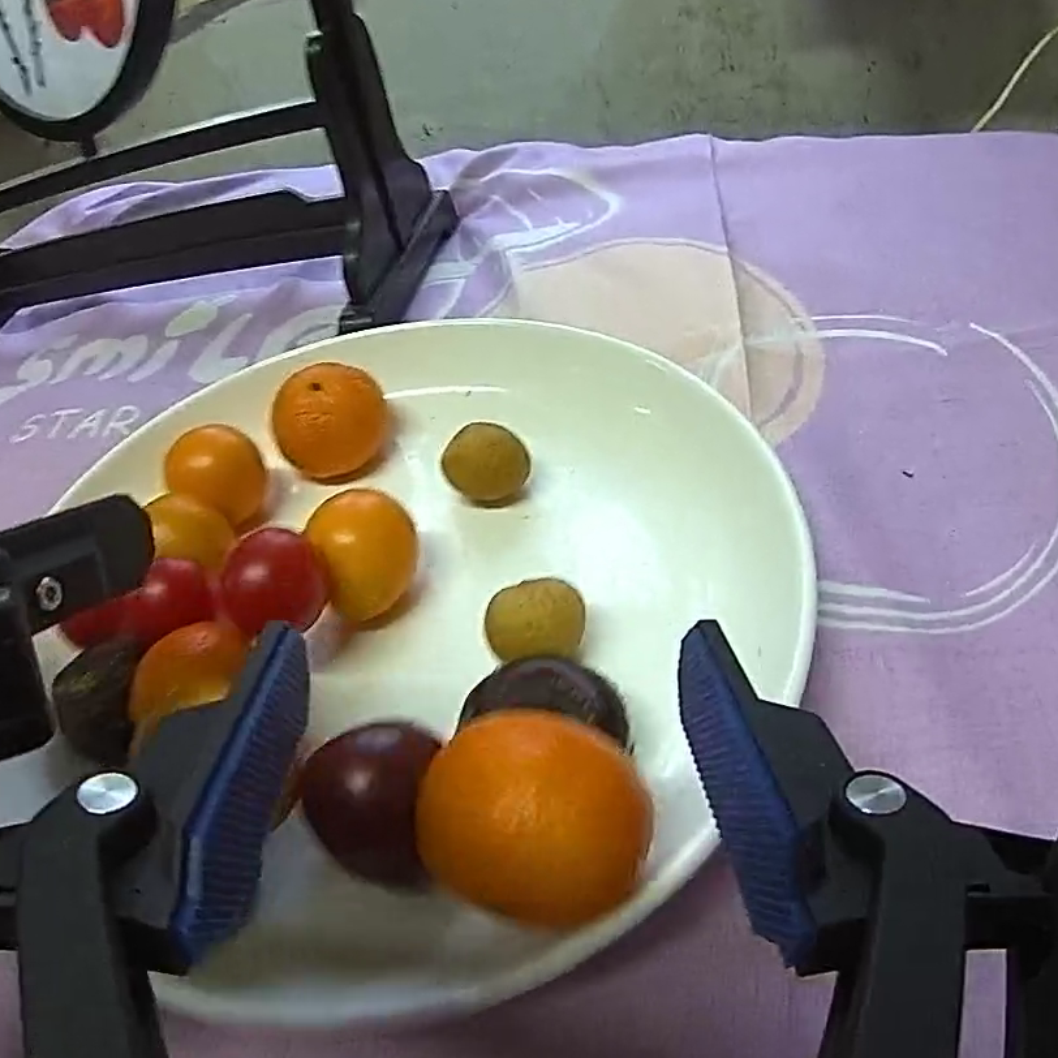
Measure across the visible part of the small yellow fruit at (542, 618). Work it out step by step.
True size ~ 2.6 cm
Edge pixels: (485, 623), (585, 615)
Apparent size = sqrt((585 - 485)**2 + (623 - 615)**2) = 100 px
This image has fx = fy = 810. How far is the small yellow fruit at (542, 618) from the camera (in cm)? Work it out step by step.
Depth = focal length * true size / apparent size = 810 * 2.6 / 100 = 21.1 cm
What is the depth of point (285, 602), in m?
0.211
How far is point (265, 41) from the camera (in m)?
0.962
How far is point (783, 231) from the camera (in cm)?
35.7
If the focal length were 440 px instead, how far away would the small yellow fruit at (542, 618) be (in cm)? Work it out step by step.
Depth = focal length * true size / apparent size = 440 * 2.6 / 100 = 11.4 cm
